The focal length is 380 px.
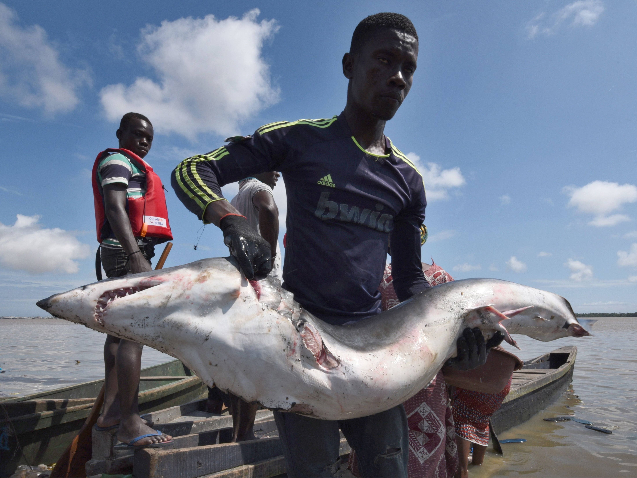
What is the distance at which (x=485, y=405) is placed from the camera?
3.34 metres

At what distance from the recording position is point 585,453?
4.50 m

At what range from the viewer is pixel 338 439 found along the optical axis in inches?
61.1

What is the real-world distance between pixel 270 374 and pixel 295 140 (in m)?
1.08

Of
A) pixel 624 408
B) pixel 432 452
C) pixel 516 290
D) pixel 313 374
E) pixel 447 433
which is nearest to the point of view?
pixel 313 374

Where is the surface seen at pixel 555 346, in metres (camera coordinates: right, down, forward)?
(11.30, 5.10, 17.89)

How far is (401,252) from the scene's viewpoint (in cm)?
219

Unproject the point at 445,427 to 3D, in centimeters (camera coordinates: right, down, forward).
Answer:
(92, 136, 271)

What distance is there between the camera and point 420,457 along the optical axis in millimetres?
2463

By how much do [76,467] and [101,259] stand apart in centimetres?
146

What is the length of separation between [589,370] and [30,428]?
42.0ft

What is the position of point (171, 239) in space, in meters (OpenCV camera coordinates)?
(-1.30, 0.00, 3.31)

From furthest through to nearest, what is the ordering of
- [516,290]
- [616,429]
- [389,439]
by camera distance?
[616,429] > [516,290] > [389,439]

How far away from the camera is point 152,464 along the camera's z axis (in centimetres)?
203

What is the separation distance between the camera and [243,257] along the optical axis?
1.27 meters

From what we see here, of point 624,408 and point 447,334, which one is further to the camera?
point 624,408

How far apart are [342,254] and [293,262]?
24 cm

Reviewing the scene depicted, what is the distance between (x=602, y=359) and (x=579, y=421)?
905cm

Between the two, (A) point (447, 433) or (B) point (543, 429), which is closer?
(A) point (447, 433)

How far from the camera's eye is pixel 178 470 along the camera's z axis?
6.89ft

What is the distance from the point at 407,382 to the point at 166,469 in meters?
1.47

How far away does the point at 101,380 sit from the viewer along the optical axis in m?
5.60

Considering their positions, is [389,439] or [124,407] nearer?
[389,439]
